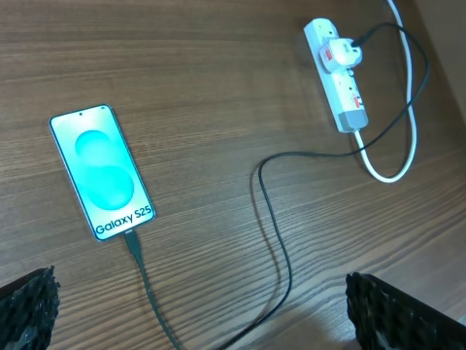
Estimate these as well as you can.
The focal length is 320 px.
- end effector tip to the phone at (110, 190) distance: 274 mm
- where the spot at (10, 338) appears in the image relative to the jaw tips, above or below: below
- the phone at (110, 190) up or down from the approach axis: down
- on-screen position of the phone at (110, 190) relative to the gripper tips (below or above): above
